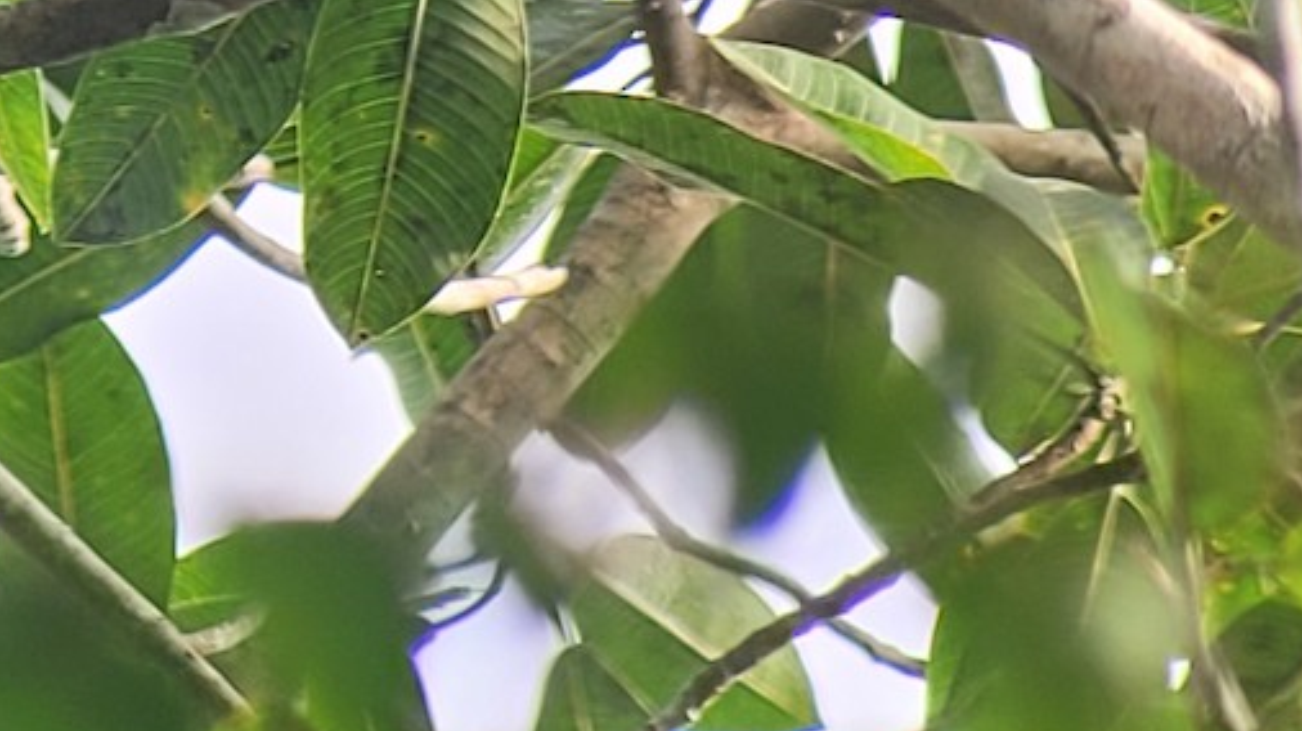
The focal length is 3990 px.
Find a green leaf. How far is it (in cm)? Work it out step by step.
Position in the image: (840, 207)
Endpoints: (554, 96), (1074, 294)
Apparent size = √((1074 - 554)² + (294 - 96)²) = 556 px
Physical size ≈ 19.4 cm
Distance = focal length × physical size / apparent size = 3990 × 19.4 / 556 = 139.2 cm
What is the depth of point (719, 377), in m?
1.307
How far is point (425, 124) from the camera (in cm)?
153.0
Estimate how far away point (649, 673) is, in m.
1.363
